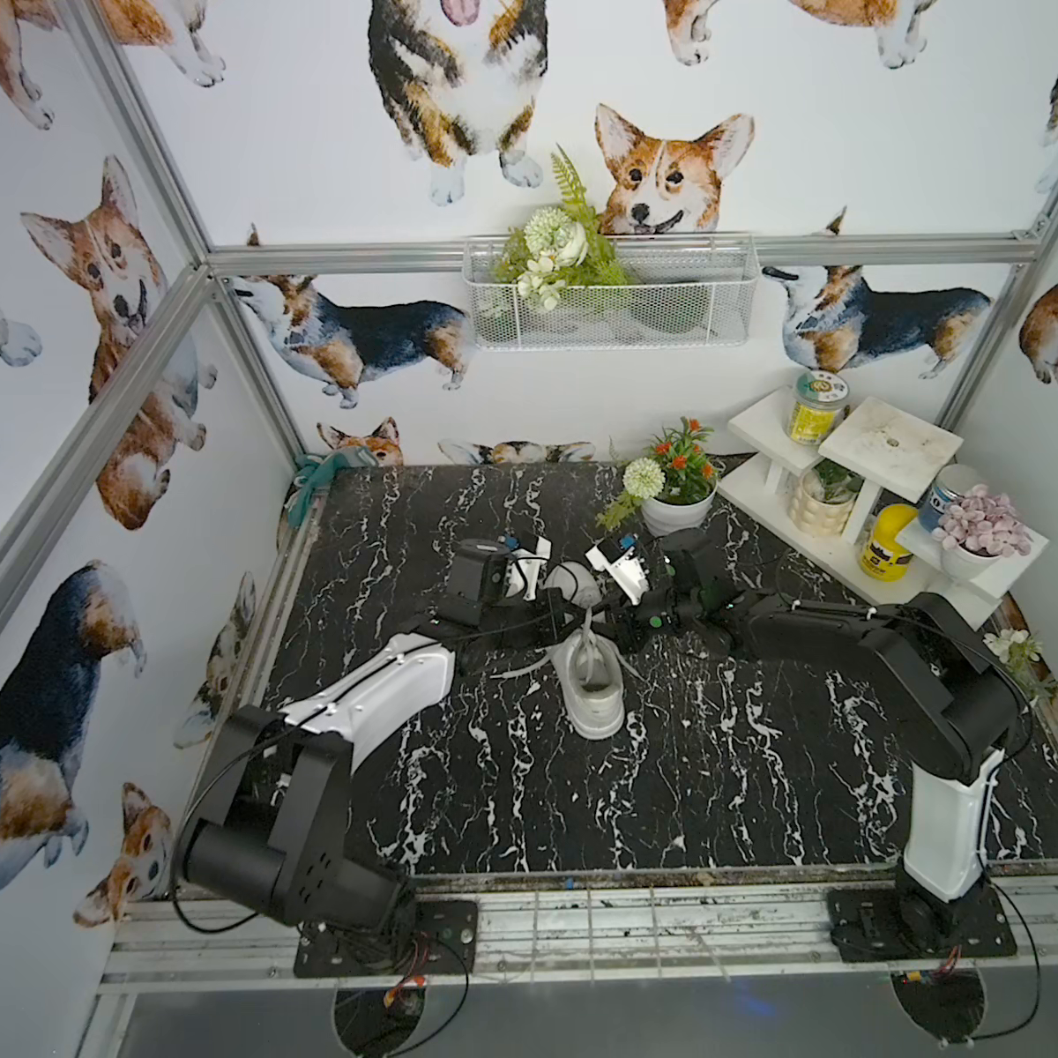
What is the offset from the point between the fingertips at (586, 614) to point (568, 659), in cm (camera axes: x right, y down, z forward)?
-2.5, 6.1, 1.1
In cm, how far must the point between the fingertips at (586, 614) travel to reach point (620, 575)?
8.1
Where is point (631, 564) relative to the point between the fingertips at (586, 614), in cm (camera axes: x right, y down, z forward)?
5.8, -6.9, -3.2
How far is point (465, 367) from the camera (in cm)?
111.4
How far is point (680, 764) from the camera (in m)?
0.883
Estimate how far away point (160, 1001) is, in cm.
73.3
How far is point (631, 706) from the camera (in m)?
0.928
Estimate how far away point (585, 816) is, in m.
0.843
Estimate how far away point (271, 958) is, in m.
0.749
